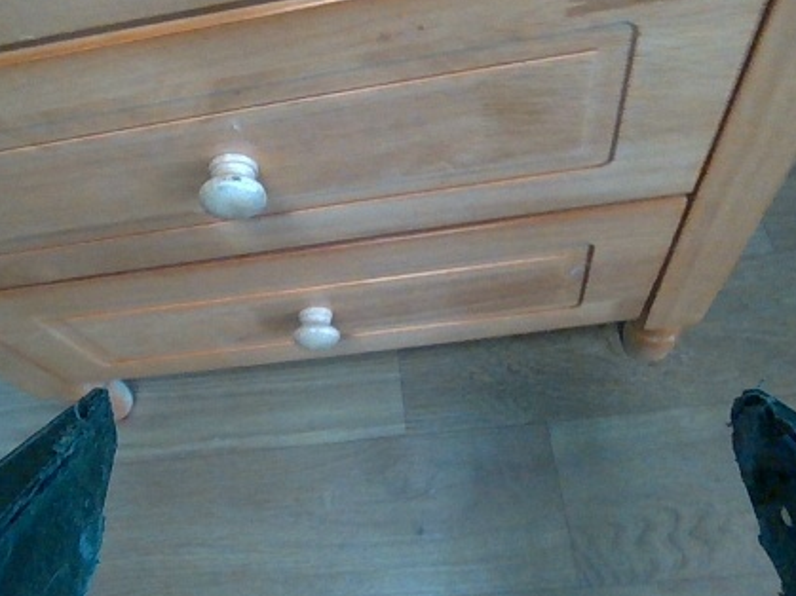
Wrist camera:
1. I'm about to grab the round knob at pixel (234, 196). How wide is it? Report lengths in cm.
The physical width of the round knob at pixel (234, 196) comes out to 2.2 cm.
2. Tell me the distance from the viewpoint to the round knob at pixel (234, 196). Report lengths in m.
The camera is separated from the round knob at pixel (234, 196) by 0.274 m.
